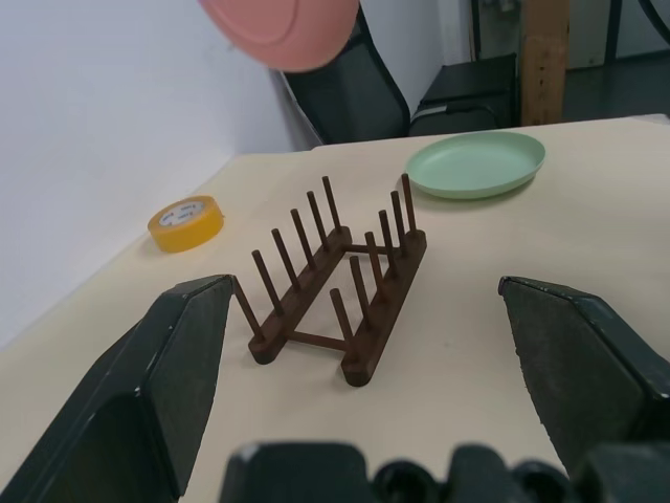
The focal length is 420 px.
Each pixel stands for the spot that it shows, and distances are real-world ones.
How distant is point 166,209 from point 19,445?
0.36 metres

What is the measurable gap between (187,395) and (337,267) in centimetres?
39.8

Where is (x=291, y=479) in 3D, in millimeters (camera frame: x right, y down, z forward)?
(-5, 26, 47)

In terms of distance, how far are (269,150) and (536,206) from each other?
24.89 inches

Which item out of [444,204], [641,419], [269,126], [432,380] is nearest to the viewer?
[641,419]

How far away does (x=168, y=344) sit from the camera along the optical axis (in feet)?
0.22

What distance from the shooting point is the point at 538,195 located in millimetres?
484

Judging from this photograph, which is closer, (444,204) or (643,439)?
(643,439)

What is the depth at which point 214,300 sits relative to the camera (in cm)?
9.0

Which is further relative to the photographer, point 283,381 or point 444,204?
point 444,204

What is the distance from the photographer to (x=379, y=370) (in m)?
0.34

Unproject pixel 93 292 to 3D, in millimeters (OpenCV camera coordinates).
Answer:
(-326, 53, 558)

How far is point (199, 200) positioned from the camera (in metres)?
0.63

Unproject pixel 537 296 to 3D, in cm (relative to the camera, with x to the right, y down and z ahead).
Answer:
(4.4, 0.9, 8.9)

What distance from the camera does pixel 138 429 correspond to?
6.1 cm

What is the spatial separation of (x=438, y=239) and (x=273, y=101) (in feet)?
2.11

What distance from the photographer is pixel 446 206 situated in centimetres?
51.3

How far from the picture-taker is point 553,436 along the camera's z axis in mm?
82

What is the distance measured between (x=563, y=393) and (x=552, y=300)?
0.02 meters

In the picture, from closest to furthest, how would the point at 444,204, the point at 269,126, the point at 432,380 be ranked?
1. the point at 432,380
2. the point at 444,204
3. the point at 269,126

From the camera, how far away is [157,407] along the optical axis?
0.06m
